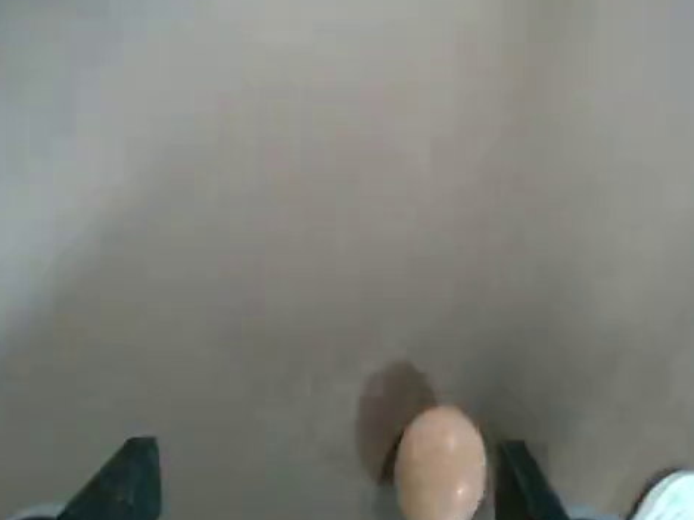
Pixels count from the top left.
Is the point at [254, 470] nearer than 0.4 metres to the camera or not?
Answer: yes
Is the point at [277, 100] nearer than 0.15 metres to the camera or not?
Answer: no
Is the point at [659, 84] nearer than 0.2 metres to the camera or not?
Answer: no
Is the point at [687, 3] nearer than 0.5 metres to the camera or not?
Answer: yes
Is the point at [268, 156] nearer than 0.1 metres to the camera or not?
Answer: no
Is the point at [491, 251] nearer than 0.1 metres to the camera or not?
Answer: no
